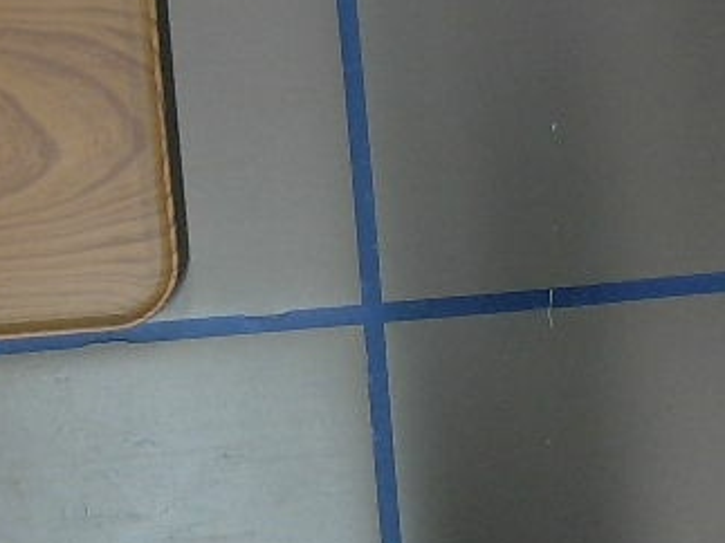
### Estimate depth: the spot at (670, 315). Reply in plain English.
It's 51.6 centimeters away.

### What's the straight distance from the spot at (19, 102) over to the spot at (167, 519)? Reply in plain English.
Roughly 22.3 centimeters in a straight line.

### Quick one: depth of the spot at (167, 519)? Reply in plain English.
Estimated at 51.7 centimeters.

